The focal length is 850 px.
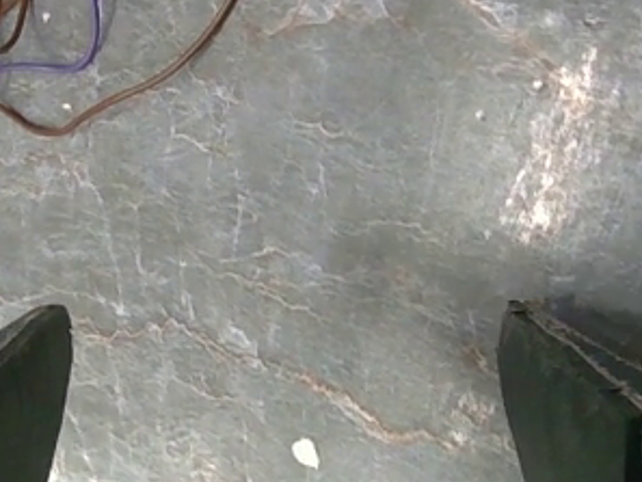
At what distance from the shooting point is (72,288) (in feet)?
0.761

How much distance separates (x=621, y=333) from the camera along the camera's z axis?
0.143 meters

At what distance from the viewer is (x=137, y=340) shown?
21.8 centimetres

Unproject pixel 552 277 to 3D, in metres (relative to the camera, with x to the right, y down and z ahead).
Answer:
(0.040, 0.006, 0.150)

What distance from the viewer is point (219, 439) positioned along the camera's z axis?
20.3 cm

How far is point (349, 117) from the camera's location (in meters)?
0.172

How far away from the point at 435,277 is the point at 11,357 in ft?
0.263

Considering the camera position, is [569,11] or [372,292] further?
[372,292]

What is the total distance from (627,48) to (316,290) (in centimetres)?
7.9

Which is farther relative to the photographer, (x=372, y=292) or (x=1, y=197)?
(x=1, y=197)

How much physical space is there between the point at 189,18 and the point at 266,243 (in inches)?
2.21

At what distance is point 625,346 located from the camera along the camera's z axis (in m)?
0.143

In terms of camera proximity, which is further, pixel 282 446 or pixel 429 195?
pixel 282 446

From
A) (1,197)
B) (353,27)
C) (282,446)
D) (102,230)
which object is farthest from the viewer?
(1,197)

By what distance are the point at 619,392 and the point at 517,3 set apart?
0.075 metres

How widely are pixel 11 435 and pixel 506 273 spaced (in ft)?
0.289

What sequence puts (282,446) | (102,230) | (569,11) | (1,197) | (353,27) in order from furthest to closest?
(1,197), (102,230), (282,446), (353,27), (569,11)

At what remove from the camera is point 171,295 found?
8.19 inches

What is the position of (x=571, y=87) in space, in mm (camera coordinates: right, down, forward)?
(42, -26, 144)

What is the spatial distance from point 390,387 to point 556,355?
0.188 ft

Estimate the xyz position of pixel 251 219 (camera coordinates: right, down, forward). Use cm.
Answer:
(-1.6, -0.5, 19.0)

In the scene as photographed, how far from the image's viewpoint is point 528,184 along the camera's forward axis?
0.493 feet

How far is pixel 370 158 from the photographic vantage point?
0.170 meters
